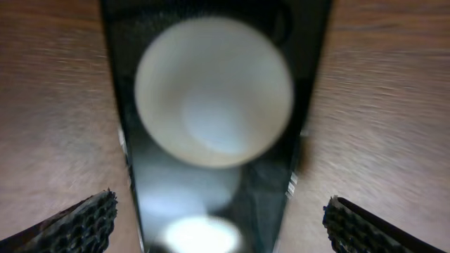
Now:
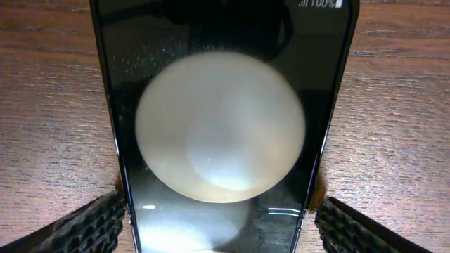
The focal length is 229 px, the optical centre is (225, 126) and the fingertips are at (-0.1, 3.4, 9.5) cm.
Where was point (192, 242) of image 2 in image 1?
[187, 205]
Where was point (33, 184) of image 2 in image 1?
[43, 148]
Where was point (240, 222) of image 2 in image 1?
[233, 186]
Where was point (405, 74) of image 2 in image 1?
[393, 49]
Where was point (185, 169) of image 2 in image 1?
[182, 133]
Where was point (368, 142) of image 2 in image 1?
[357, 114]
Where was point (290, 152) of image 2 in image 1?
[279, 122]
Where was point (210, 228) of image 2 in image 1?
[204, 191]
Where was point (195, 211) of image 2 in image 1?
[190, 175]
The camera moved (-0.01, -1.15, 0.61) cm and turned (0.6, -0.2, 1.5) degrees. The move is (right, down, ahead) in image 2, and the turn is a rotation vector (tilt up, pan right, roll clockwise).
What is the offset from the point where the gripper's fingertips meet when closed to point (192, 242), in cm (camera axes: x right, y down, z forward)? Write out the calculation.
Same point in image 1: (187, 205)
Lens distortion: small
With the camera's turn undone = (187, 205) rotated by (-0.6, 0.2, -1.5) degrees = (190, 209)
Parallax in y = 209 - 242 = -33 px
Pixels from centre = 209 - 126 = 83 px
Depth = (focal length * move down - pixels from centre * move ahead) / parallax = (229 * (-1.15) - 83 * 0.61) / (-33) = (-263.35 - 50.63) / (-33) = -313.98 / (-33) = 9.5 cm
Right of the camera = (x - centre x) * depth / focal length = (192 - 225) * 9.5 / 229 = -1.4 cm
Down from the camera = (y - centre y) * depth / focal length = (242 - 126) * 9.5 / 229 = 4.8 cm
From the fingertips = (right, down, depth) - fingertips = (-1.4, 4.8, 9.5) - (-0.1, 3.4, 9.5) = (-1.3, 1.4, 0.0) cm
Between the fingers? maybe
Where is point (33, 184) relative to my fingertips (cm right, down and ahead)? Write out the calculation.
Same point in image 1: (43, 148)
Lens distortion: small
With the camera's turn undone = (43, 148) rotated by (-0.6, 0.2, -1.5) degrees = (45, 155)
Parallax in y = 155 - 184 = -29 px
Pixels from centre = 155 - 126 = 29 px
Depth = (focal length * move down - pixels from centre * move ahead) / parallax = (229 * (-1.15) - 29 * 0.61) / (-29) = (-263.35 - 17.69) / (-29) = -281.04 / (-29) = 9.7 cm
Right of the camera = (x - centre x) * depth / focal length = (33 - 225) * 9.7 / 229 = -8.1 cm
Down from the camera = (y - centre y) * depth / focal length = (184 - 126) * 9.7 / 229 = 2.5 cm
From the fingertips = (right, down, depth) - fingertips = (-8.1, 2.5, 9.7) - (-0.1, 3.4, 9.5) = (-8.0, -0.9, 0.2) cm
Between the fingers? no
